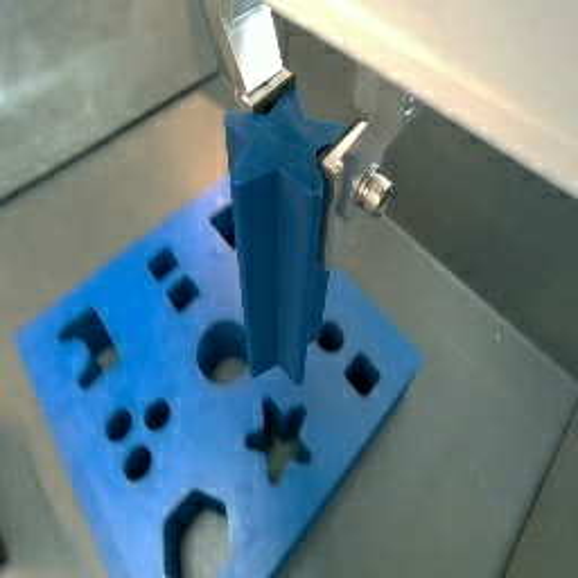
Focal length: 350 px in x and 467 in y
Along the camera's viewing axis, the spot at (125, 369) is 26.4 centimeters out.
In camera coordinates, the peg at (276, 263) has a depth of 13.3 centimeters.
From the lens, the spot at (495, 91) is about 6.3 centimeters away.
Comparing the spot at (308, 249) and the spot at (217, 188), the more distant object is the spot at (217, 188).
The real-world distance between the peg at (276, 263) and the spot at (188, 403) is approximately 15.3 centimeters.
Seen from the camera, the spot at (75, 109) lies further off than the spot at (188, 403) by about 19.3 centimeters.
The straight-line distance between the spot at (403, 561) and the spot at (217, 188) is 28.9 centimeters.
